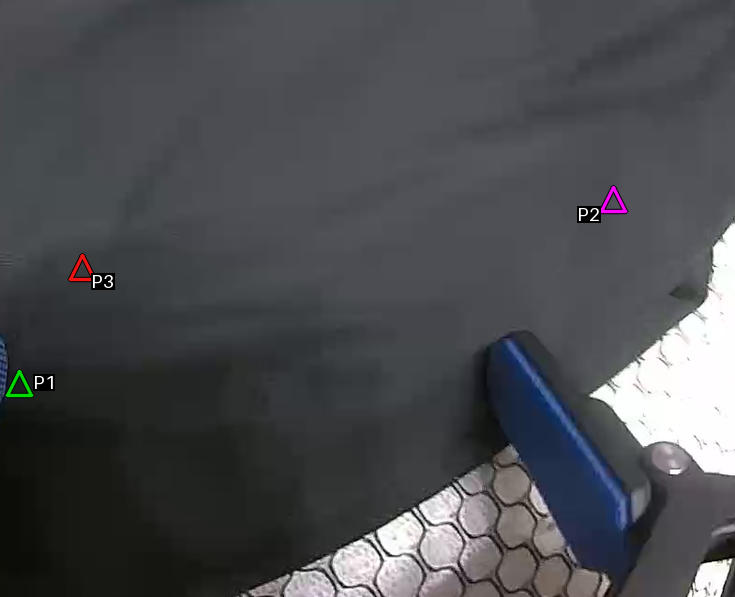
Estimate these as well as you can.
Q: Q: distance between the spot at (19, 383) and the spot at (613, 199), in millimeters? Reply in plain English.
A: Looks like 151 millimeters.
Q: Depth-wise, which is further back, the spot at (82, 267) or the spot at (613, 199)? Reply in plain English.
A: The spot at (613, 199), I'd say.
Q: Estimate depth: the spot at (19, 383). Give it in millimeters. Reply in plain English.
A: 104 millimeters.
